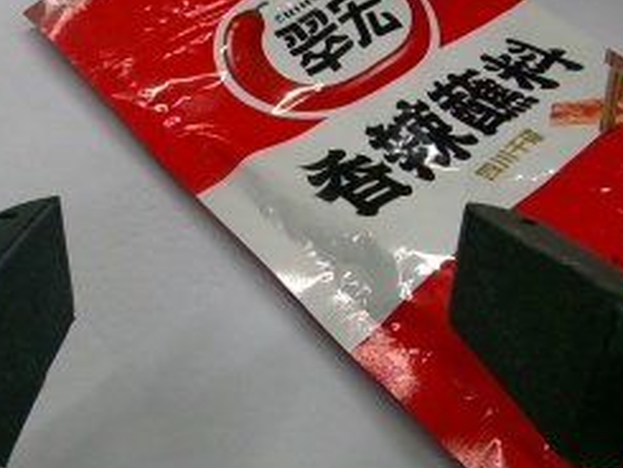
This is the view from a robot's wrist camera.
[request] If I drew a straight line from point (405, 296) to point (336, 6), how long would it be? Answer in cm. Format: JSON
[reply] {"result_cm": 11.7}
[request] Does point (621, 186) lie farther from the camera than point (336, 6)? Format: JSON
[reply] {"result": false}
[request] Need to know the nearer one: point (130, 174) or point (405, 296). Format: JSON
[reply] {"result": "point (405, 296)"}
[request] how about point (212, 413), is it farther than 30 cm from the camera
Format: JSON
[reply] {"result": false}
[request] Point (603, 181) is less than 40 cm from camera, true? Format: JSON
[reply] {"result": true}
